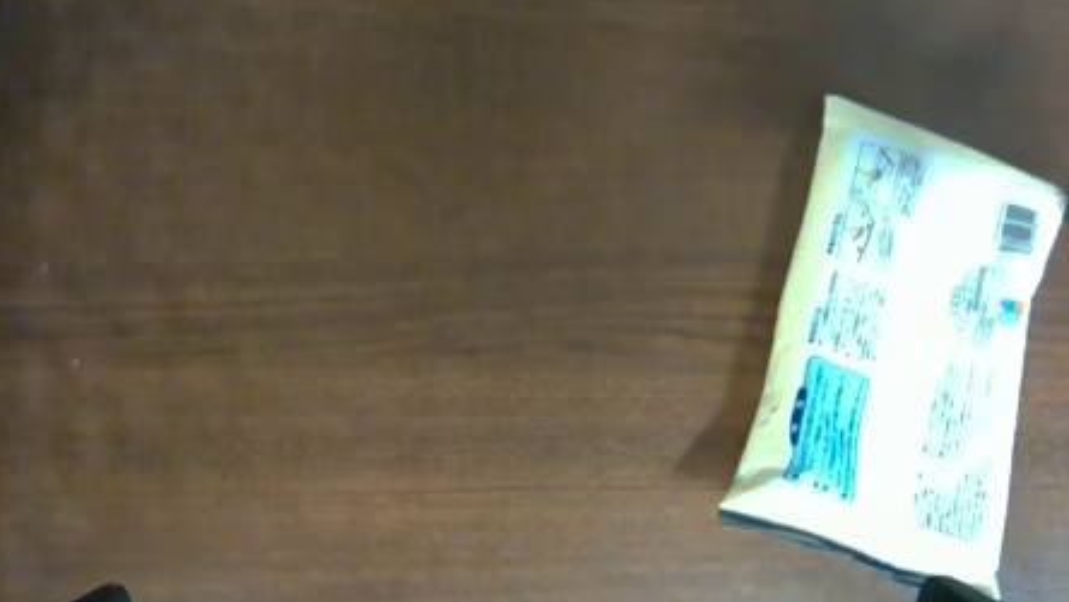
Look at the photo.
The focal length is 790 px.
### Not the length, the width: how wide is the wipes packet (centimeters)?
12.9

